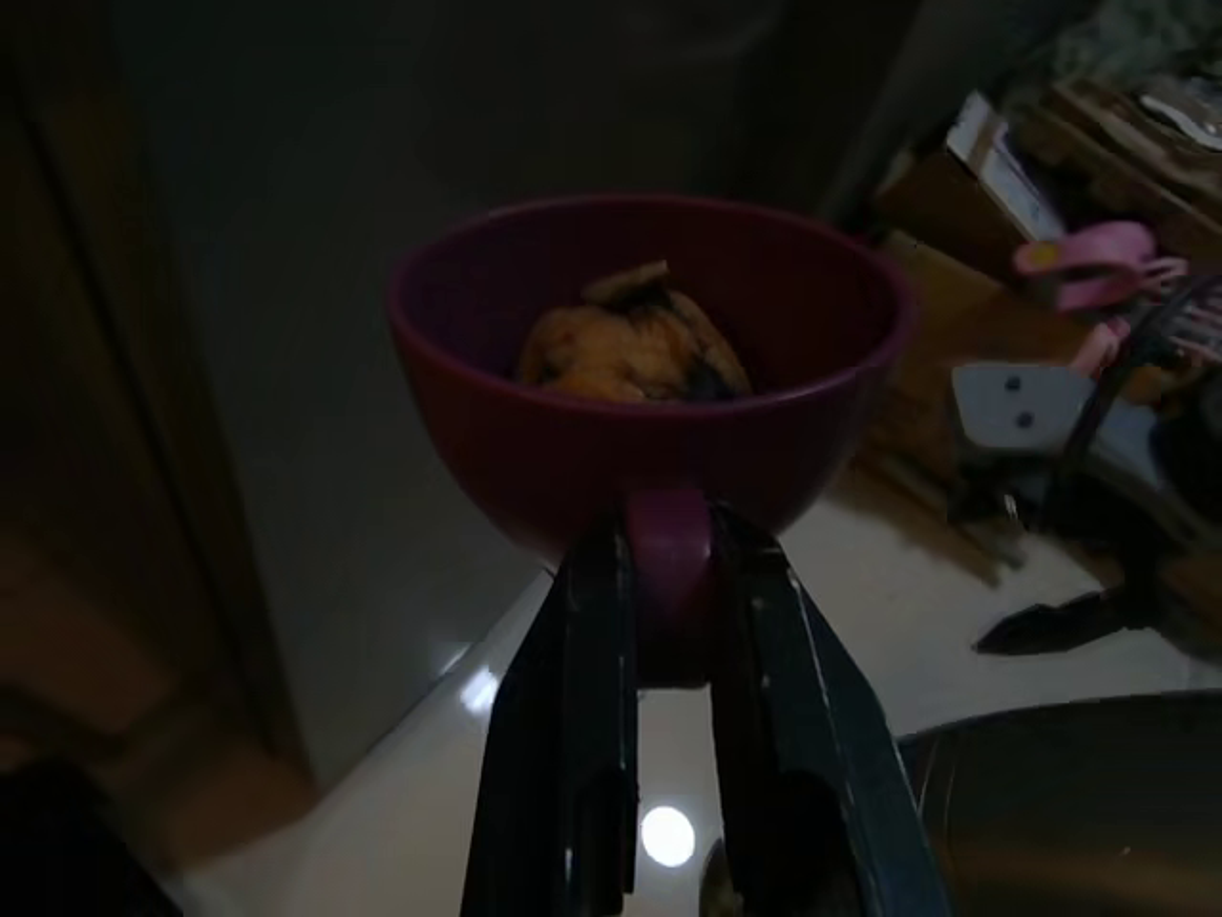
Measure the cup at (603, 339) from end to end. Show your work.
Actual span ≈ 7.9 cm
Edge pixels: (443, 237), (828, 483)
Span in pixels = √((828 - 443)² + (483 - 237)²) = 457 px
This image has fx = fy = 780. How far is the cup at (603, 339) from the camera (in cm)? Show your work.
Depth = focal length × actual span / span in pixels = 780 × 7.9 / 457 = 13.5 cm
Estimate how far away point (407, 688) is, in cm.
77.1
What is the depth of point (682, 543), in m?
0.097
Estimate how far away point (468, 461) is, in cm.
12.0
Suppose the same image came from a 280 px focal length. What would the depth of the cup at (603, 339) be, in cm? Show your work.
Depth = focal length × actual span / span in pixels = 280 × 7.9 / 457 = 4.8 cm
